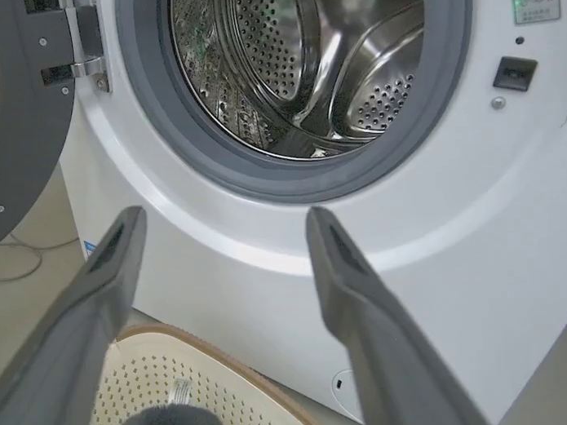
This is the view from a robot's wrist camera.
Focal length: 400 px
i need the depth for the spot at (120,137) It's about 49.1 centimeters away.
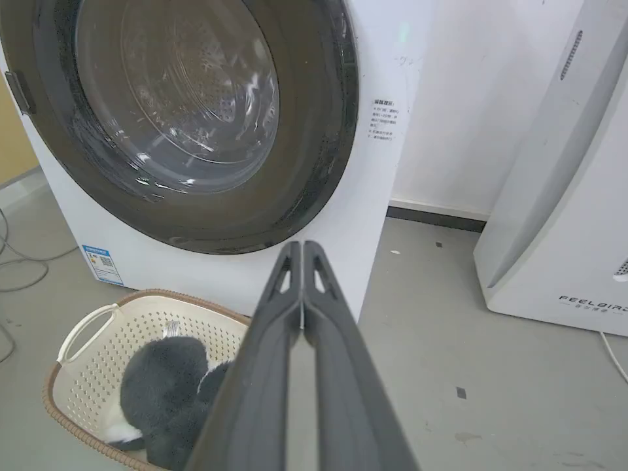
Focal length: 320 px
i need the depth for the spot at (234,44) It's about 40.1 centimeters away.
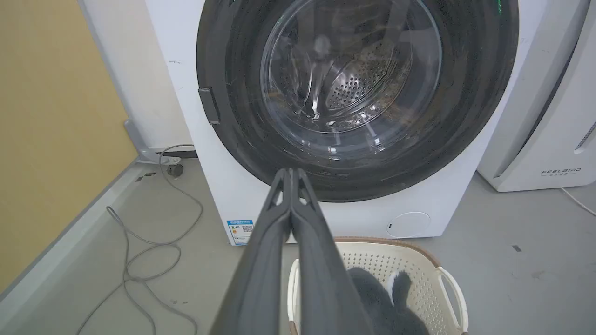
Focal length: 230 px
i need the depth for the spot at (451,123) It's about 39.1 centimeters away.
